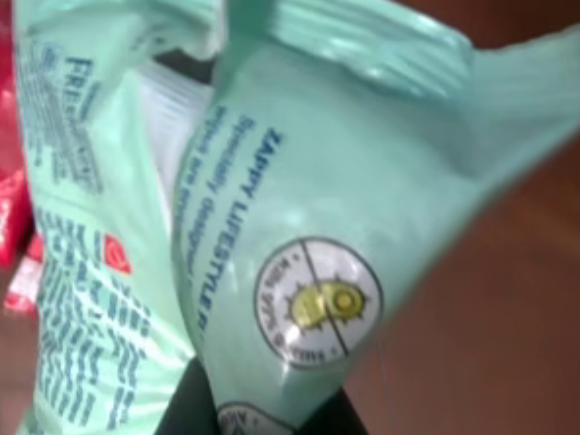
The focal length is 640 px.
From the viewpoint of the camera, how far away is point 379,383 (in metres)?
0.367

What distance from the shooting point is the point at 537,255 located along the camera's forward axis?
360 millimetres

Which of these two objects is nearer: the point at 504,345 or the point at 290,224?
the point at 290,224

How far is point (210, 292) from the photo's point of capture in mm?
78

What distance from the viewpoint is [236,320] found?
7.7 centimetres

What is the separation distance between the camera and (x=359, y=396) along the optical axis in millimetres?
368

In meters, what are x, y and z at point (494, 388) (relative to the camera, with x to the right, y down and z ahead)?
(0.110, 0.092, 0.359)

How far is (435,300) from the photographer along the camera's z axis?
0.366 meters

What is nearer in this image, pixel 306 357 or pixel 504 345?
pixel 306 357

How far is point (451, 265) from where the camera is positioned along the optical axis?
366mm

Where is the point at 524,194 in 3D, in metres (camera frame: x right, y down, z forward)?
(0.129, -0.013, 0.363)

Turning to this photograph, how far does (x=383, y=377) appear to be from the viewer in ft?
1.205

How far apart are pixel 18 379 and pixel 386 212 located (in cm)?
38.4

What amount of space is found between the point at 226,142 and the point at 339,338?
0.027 meters

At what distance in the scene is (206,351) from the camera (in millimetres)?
79

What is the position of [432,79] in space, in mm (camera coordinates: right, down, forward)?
(19, -19, 87)

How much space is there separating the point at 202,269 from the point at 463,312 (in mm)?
306

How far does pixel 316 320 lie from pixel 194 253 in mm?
18

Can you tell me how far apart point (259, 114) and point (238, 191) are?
10 millimetres

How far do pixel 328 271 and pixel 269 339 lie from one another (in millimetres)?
11

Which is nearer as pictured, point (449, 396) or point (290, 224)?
point (290, 224)
